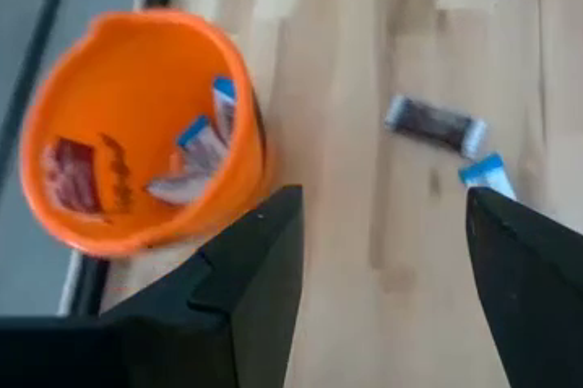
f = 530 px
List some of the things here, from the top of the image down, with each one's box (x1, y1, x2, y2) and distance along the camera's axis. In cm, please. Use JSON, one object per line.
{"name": "orange bucket", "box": [19, 10, 274, 257], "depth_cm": 41.8}
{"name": "blue white snack packet", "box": [213, 76, 235, 144], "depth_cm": 41.2}
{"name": "dark snack bar", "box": [385, 94, 487, 159], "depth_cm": 41.7}
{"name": "blue white snack packet", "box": [177, 115, 227, 174], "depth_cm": 43.0}

